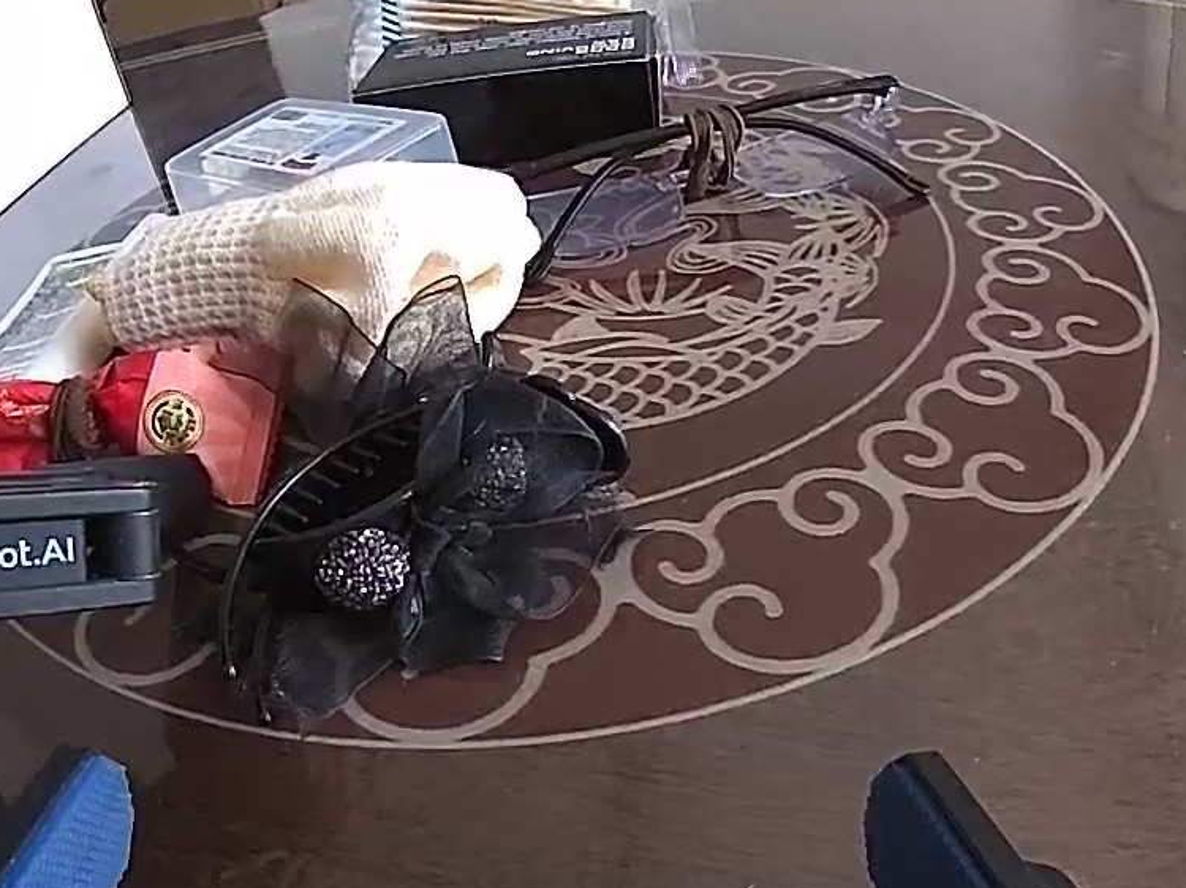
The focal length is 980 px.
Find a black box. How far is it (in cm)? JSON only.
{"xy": [540, 87], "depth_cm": 30.2}
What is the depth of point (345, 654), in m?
0.18
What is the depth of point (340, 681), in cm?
17.5
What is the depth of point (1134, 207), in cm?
24.0
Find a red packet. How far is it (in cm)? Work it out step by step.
Position in the image: (206, 400)
Edges: (98, 422), (279, 422)
Span in the image = 279 - 98 = 181 px
Real span: about 4.3 cm
Distance from the camera = focal length * real span / span in the image = 980 * 4.3 / 181 = 23.3 cm
